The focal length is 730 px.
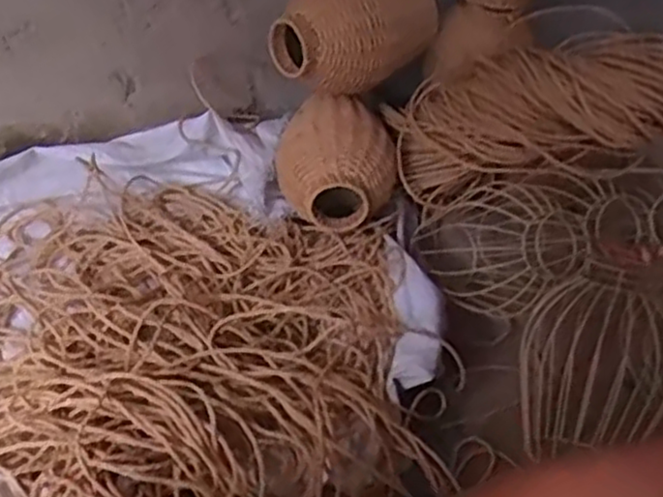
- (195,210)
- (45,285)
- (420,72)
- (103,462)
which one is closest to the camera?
(103,462)

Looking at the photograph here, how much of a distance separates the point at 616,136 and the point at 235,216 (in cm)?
55.9

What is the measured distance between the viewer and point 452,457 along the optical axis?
3.099ft

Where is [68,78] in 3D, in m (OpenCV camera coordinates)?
(-0.409, -0.264, 1.108)

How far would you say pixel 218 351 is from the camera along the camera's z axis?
2.975ft

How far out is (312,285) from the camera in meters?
1.060

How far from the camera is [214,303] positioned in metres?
1.010

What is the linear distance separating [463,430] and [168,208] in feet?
1.851

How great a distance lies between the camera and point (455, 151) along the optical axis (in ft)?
3.585

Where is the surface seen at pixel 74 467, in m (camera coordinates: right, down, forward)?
(-0.273, 0.232, 0.759)

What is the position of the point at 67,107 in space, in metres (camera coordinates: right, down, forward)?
(-0.425, -0.227, 1.148)

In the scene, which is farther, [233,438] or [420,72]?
[420,72]

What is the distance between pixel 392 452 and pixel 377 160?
1.400 ft

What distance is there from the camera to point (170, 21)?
1105 mm

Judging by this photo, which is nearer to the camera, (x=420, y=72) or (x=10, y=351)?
(x=10, y=351)

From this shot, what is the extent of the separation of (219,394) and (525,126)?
0.552 m

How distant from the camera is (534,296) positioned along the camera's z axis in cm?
105.2

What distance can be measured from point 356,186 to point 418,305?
0.651ft

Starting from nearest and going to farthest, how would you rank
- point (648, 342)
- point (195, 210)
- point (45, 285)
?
point (648, 342), point (45, 285), point (195, 210)

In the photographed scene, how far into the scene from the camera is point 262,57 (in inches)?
48.76

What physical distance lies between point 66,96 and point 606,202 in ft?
2.683

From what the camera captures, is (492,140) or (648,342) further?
(492,140)

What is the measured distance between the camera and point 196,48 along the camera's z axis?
1173mm
